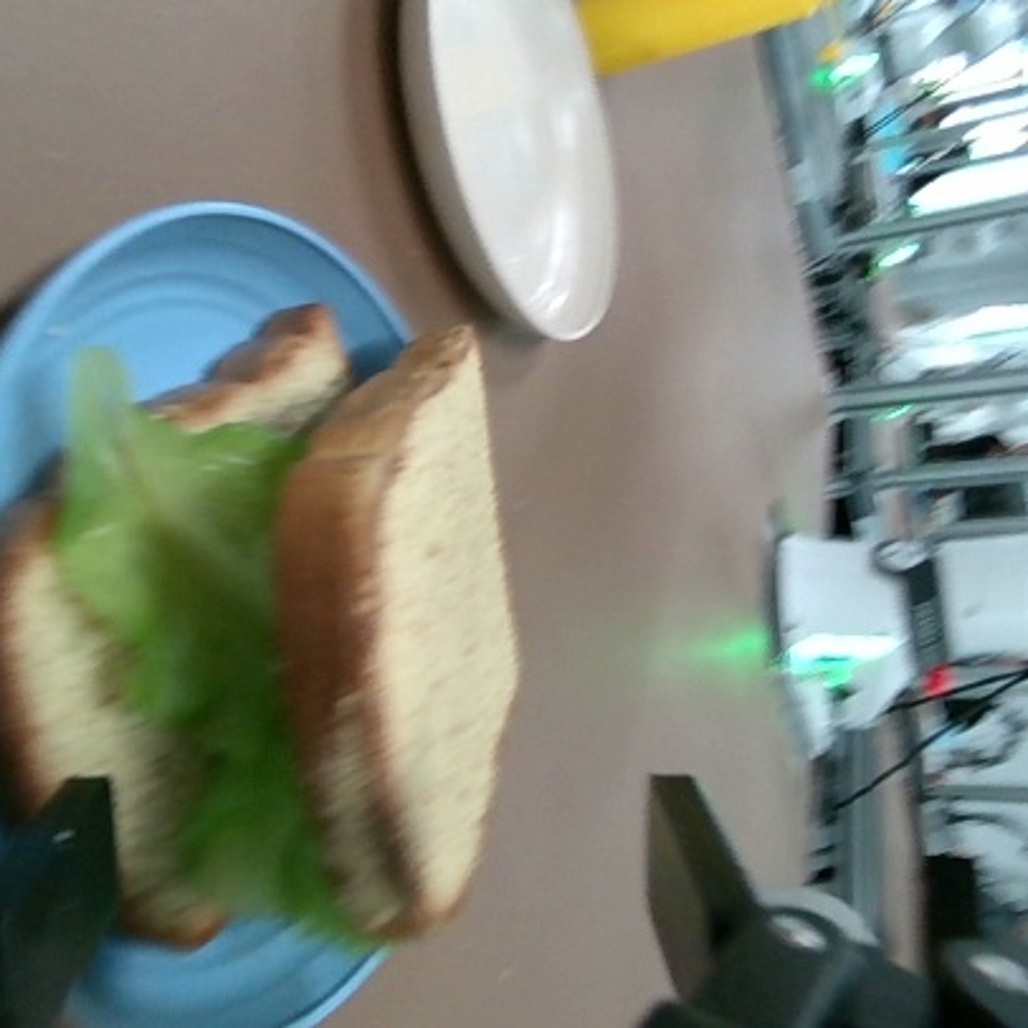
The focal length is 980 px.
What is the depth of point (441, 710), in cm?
21.4
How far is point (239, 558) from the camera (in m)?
0.208
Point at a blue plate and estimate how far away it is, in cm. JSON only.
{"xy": [175, 287], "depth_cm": 25.1}
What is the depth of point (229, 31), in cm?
29.7
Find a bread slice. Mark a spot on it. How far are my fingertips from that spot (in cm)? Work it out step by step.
Where the fingertips would meet: at (385, 802), depth ≈ 16.4 cm
Bread slice: at (391, 560), depth ≈ 19.6 cm
Forward = object depth − fingertip depth = 19.6 − 16.4 = 3.2 cm
Right of the fingertips ≈ -0.1 cm
Down from the fingertips ≈ -3.6 cm
Distance = √(forward² + right² + down²) = √(3.2² + (-0.1)² + (-3.6)²) = 4.8 cm
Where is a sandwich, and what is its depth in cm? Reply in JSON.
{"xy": [244, 621], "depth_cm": 20.8}
